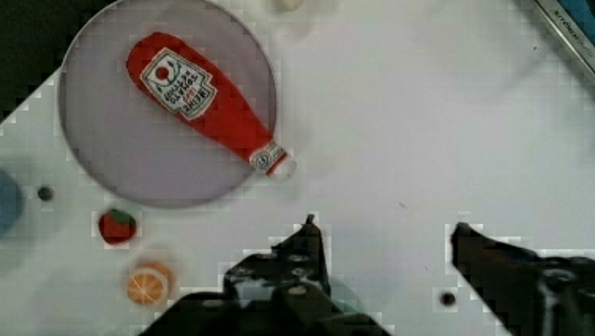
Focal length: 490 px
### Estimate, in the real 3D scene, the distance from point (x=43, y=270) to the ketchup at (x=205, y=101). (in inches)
Approximately 11.1 inches.

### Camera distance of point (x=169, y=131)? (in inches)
22.4 inches.

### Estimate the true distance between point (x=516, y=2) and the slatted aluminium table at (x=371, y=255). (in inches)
I don't see any slatted aluminium table in this image.

